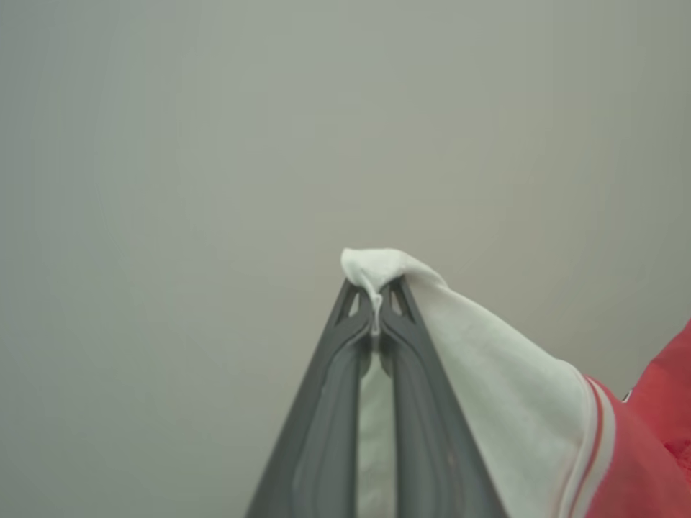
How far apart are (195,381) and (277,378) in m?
0.08

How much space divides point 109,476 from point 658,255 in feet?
2.46

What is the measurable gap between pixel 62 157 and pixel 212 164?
13.7 centimetres

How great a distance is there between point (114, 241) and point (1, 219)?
9.9cm

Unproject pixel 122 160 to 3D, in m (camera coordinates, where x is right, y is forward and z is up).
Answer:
(-0.216, 0.341, 0.097)

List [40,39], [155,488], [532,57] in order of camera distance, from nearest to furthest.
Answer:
[40,39], [155,488], [532,57]

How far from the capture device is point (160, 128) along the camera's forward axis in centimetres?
34.4

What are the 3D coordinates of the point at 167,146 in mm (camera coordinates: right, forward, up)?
(-175, 347, 112)

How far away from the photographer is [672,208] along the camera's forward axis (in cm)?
47.7

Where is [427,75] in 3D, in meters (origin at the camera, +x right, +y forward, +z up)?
(0.098, 0.404, 0.220)

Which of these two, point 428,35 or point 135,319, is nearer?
point 135,319

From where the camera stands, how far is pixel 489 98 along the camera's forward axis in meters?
0.42

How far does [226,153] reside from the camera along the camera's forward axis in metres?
0.36

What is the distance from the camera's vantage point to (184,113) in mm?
348

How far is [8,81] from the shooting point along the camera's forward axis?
0.34 meters

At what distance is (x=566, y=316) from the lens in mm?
459

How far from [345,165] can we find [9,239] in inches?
12.96

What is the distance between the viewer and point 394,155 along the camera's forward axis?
1.271 ft

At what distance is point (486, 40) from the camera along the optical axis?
0.43 m

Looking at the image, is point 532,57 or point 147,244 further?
point 532,57

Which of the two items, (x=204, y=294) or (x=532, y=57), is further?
(x=532, y=57)

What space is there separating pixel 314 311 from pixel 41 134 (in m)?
0.32

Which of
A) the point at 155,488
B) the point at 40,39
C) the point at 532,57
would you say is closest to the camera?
the point at 40,39
